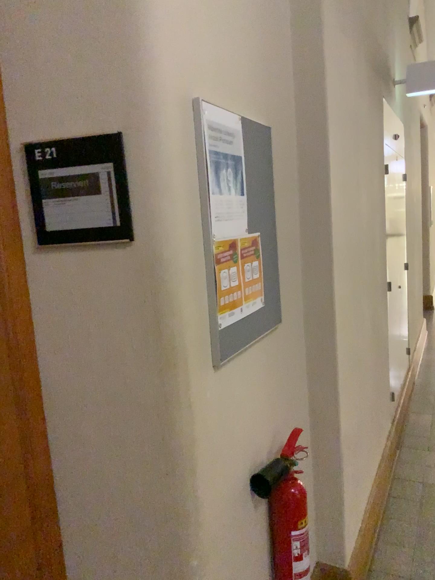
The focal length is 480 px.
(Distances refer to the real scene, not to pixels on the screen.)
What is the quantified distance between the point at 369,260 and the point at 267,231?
3.58ft

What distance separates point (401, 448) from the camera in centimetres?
310

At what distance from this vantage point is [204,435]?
1082 mm

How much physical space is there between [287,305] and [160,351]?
737 mm

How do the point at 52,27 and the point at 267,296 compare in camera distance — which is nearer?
the point at 52,27

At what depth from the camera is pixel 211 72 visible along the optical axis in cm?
113

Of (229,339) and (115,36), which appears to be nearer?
(115,36)

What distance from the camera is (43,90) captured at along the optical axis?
959mm

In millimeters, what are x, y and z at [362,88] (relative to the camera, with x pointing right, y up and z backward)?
(719, 962, -2365)

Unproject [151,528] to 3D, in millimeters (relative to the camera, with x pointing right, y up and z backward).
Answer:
(-143, -540, -1062)

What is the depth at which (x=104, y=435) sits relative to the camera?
1.05 m

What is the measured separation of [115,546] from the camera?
3.54 ft

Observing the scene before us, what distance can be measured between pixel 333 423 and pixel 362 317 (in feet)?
1.83

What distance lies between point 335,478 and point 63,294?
4.39 feet

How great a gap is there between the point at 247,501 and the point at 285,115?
1.21 meters

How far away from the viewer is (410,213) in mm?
3486

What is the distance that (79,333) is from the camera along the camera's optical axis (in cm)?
102

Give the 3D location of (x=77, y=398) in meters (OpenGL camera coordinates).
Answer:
(-0.30, -0.25, -1.04)

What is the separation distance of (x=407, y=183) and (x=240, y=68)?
8.72ft

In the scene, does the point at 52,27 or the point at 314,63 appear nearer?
the point at 52,27

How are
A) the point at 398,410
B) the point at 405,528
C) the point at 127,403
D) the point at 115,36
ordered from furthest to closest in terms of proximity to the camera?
the point at 398,410, the point at 405,528, the point at 127,403, the point at 115,36

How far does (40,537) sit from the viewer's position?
3.50 feet

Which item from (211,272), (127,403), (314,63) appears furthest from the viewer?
(314,63)
